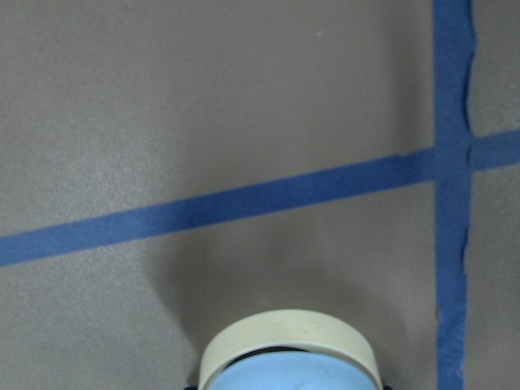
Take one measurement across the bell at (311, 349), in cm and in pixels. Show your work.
Real span: about 5.7 cm
Opposite edges: (205, 349), (371, 349)
Apparent span = 371 - 205 = 166 px
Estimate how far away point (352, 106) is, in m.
0.108
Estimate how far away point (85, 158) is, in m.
0.115
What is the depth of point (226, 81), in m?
0.105
